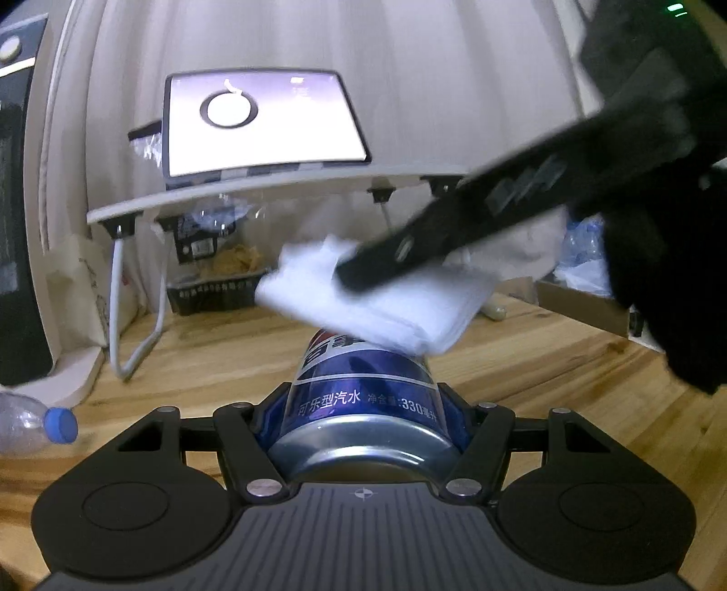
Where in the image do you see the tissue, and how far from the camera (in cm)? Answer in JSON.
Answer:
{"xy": [373, 296], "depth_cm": 13.3}

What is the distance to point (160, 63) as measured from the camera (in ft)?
1.656

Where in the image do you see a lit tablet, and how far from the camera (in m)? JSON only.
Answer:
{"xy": [263, 122], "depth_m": 0.337}

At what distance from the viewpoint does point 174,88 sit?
0.298 m

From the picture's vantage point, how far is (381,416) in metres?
0.086

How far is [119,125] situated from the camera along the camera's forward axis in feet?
1.679

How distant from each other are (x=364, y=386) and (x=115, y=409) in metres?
0.329

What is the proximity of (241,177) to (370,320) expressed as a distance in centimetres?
25.9

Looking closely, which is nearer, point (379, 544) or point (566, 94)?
point (379, 544)

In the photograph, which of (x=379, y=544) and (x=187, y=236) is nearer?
(x=379, y=544)

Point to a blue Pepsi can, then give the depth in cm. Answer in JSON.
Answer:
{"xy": [363, 390], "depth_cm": 9.6}

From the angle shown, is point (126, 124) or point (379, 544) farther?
point (126, 124)

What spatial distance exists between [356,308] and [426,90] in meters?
0.753

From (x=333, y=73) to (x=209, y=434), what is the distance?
48.0 centimetres

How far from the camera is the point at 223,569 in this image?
1.44 inches

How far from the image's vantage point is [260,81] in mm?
348

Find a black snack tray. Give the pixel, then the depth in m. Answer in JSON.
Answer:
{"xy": [213, 291], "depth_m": 0.622}

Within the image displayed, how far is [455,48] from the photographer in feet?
2.153

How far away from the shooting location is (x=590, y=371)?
0.277 m

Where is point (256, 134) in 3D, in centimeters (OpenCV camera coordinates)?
(-11.9, -19.1, 33.0)

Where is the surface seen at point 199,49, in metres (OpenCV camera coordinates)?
(-0.360, -0.566, 0.521)

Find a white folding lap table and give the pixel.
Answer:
(272,195)
